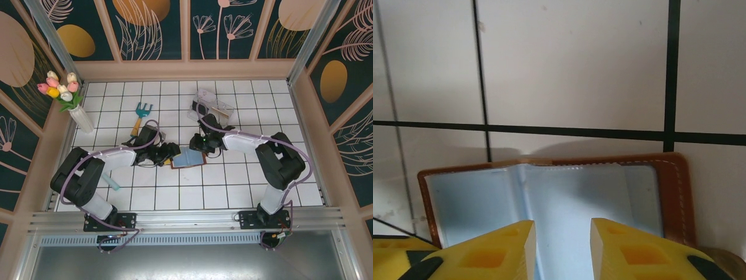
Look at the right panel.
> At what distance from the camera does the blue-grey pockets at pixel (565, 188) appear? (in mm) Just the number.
117
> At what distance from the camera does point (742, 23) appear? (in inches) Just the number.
3.1
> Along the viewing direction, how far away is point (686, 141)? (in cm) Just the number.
9.4
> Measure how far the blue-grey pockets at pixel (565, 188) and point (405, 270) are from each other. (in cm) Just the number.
12.2
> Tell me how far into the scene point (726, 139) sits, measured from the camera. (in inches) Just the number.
3.4
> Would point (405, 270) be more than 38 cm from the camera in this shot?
Nope
